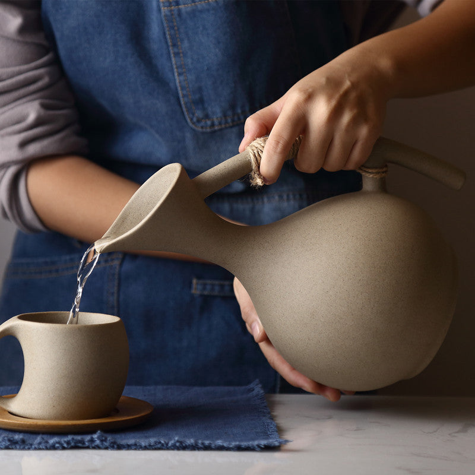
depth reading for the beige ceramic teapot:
76.1 cm
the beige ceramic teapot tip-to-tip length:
28.0 cm
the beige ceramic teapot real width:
19.6 cm
